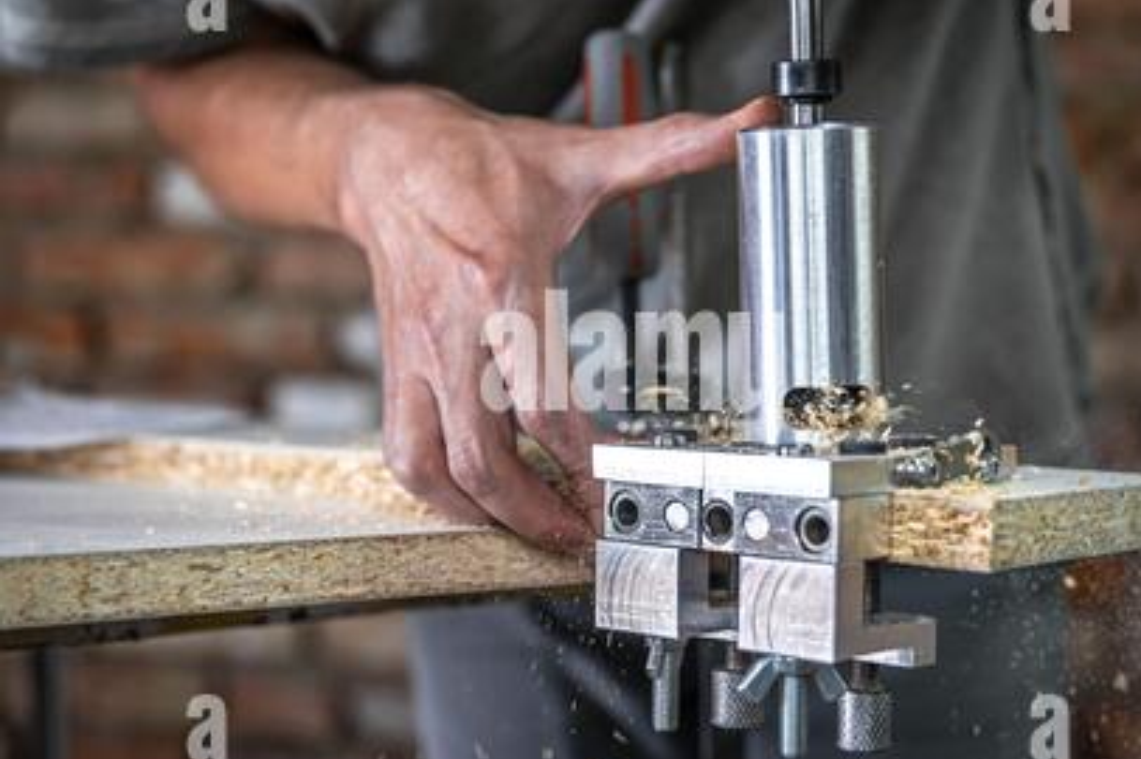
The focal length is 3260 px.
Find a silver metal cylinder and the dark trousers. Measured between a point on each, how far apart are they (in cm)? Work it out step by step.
Silver metal cylinder: pixel (807, 265), depth ≈ 109.3 cm
Dark trousers: pixel (605, 737), depth ≈ 140.3 cm
Offset across the image ≈ 20.3 cm
Depth offset = 140.3 − 109.3 = 31.0 cm
Distance = √(offset across the image² + depth offset²) = √(20.3² + 31.0²) = 37.1 cm
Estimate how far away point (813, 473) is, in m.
1.069
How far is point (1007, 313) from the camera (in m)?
1.524
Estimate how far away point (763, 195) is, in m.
1.103
